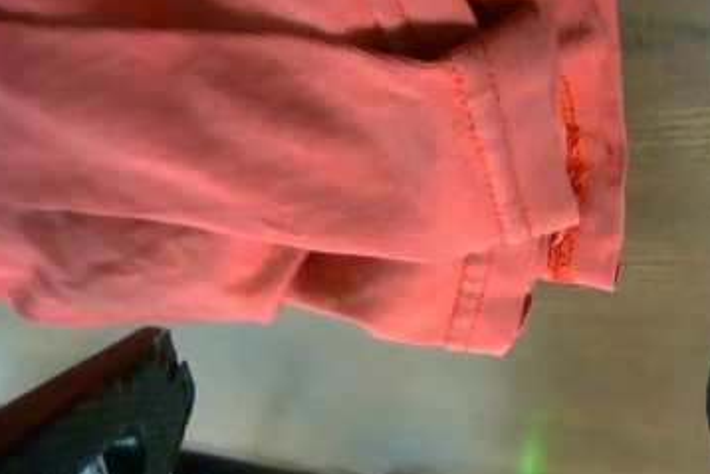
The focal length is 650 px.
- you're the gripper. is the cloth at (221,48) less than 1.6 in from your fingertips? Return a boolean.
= false
